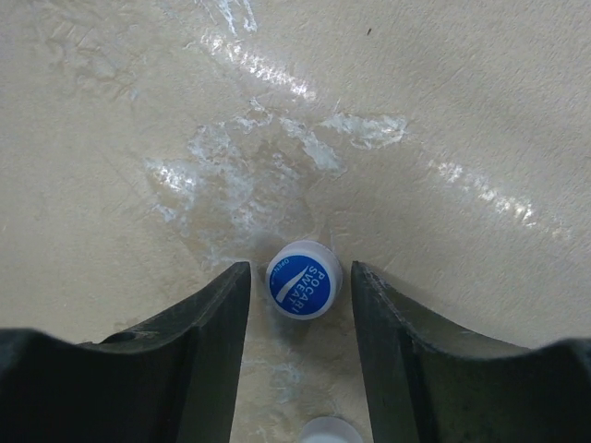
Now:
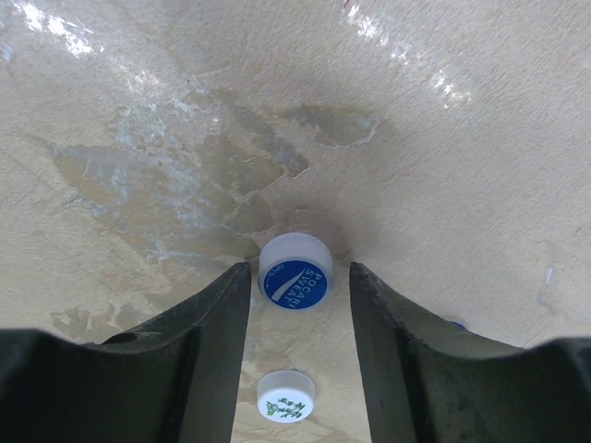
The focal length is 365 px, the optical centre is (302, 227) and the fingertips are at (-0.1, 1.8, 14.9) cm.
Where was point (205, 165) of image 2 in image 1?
[258, 171]
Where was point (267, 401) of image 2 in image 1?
out of view
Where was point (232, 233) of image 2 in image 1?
[277, 236]
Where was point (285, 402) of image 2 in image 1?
out of view
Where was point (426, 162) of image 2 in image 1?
[458, 158]
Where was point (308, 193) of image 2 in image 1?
[347, 194]
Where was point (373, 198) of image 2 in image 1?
[410, 197]
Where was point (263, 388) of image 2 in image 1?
[303, 434]
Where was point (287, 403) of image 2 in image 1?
out of view
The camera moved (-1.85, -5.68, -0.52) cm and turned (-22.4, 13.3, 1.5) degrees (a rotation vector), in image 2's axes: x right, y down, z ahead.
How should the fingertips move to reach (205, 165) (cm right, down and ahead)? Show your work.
In image 1: (258, 171)
Lens distortion: small
Corrected for the turn = (258, 171) rotated by (22.4, -13.3, -1.5) degrees = (148, -1)
Parallax in y = -1 − 165 = -166 px
Pixels from centre = -1 − 227 = -228 px
Depth = (focal length × move down − pixels from centre × move ahead) ÷ parallax = (365 × (-5.68) − (-228) × (-0.52)) ÷ (-166) = (-2073.2 − 118.56) ÷ (-166) = -2191.76 ÷ (-166) = 13.2 cm
Right of the camera = (x − centre x) × depth ÷ focal length = (205 − 302) × 13.2 ÷ 365 = -3.5 cm
Down from the camera = (y − centre y) × depth ÷ focal length = (165 − 227) × 13.2 ÷ 365 = -2.2 cm
Offset = (right, down, depth) − fingertips = (-3.5, -2.2, 13.2) − (-0.1, 1.8, 14.9) = (-3.4, -4.0, -1.7) cm
If I closed now, would that point be between the fingertips? no
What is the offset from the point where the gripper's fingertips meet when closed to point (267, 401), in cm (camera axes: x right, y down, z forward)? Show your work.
In image 1: out of view, so can't triangulate
Depth by eye ≈ 18.4 cm
Right of the camera = (x − centre x) × depth ÷ focal length = (267 − 302) × 18.4 ÷ 365 = -1.8 cm
Down from the camera = (y − centre y) × depth ÷ focal length = (401 − 227) × 18.4 ÷ 365 = 8.8 cm
Offset = (right, down, depth) − fingertips = (-1.8, 8.8, 18.4) − (-0.1, 1.8, 14.9) = (-1.7, 7.0, 3.5) cm
If I closed now, would that point be between the fingertips? no
